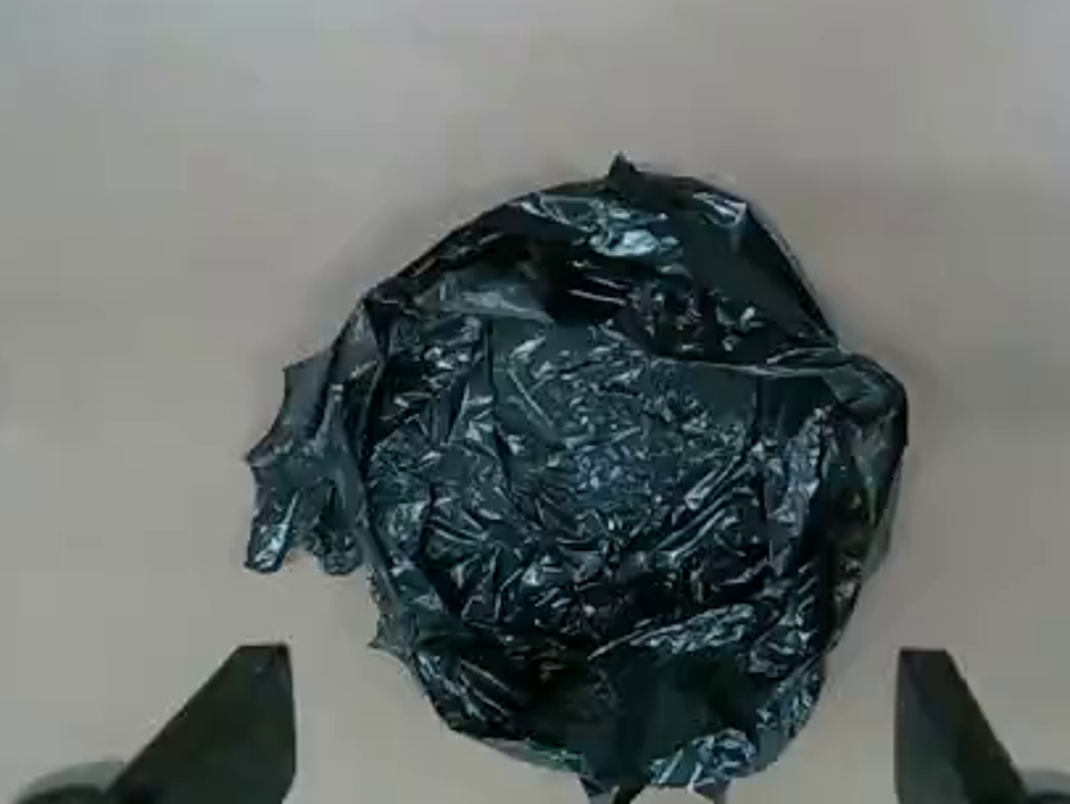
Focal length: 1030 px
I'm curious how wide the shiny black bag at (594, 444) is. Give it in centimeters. 33.7 centimeters.
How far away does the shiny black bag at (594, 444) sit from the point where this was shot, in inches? 24.4 inches.
